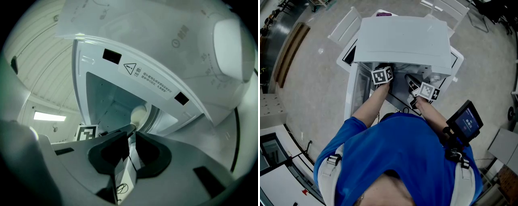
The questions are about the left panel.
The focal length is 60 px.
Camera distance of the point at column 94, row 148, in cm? approx. 5 cm
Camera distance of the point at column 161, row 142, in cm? approx. 6 cm
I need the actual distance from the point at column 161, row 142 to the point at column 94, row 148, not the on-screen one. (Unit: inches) approx. 3 in
